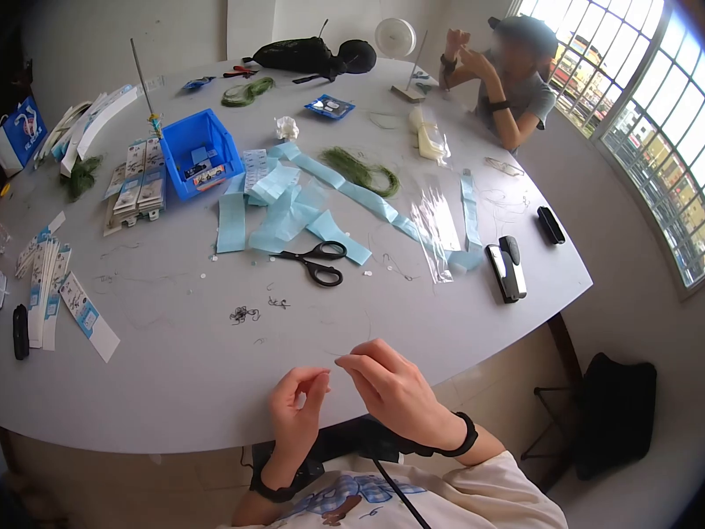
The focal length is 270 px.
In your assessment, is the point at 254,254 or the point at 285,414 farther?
the point at 254,254

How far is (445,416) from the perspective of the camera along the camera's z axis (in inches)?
9.39

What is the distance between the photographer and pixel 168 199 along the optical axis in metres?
0.410

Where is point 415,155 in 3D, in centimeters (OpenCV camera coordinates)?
(15.2, -26.3, 59.8)

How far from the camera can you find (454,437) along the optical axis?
0.238m

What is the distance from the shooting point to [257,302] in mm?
358

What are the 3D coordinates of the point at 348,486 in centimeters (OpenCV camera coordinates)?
(-0.5, 28.5, 25.9)

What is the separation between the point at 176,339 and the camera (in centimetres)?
29.9

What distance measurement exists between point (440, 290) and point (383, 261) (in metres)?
0.106

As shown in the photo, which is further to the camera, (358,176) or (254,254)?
(358,176)

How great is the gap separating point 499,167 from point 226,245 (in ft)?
2.446

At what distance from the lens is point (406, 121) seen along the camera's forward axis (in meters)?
0.669

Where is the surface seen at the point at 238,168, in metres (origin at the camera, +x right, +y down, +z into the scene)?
(-0.200, -0.169, 0.425)

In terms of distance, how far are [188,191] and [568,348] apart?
1.969 meters

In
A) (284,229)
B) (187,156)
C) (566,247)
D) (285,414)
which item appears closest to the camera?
(285,414)

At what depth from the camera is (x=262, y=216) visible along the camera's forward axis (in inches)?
16.73

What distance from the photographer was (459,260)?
0.463 meters

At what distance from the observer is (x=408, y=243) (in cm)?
45.6

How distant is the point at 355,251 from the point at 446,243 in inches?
6.97

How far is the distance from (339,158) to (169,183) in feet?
1.152

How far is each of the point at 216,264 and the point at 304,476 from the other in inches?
13.23

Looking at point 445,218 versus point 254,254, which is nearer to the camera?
point 254,254

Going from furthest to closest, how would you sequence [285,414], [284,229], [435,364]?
[284,229]
[435,364]
[285,414]
